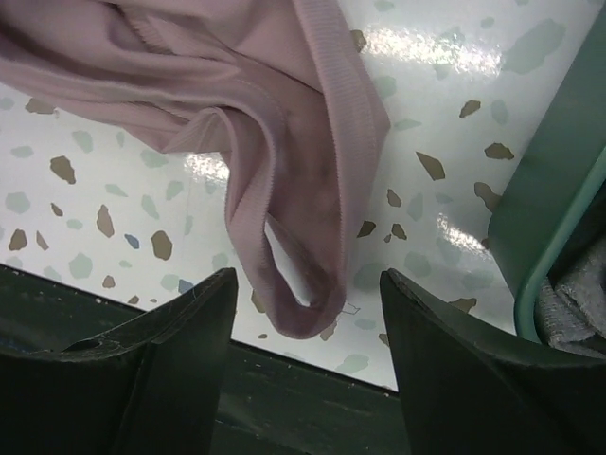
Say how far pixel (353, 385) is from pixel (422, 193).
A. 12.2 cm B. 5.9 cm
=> A.
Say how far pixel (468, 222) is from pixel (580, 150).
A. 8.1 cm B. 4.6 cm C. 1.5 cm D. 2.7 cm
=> A.
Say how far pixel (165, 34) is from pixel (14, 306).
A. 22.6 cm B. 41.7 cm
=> A.
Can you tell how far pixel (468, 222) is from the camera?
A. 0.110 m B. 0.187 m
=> B.
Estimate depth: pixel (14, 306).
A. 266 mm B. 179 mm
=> A.
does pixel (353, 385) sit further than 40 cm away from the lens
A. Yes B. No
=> B.
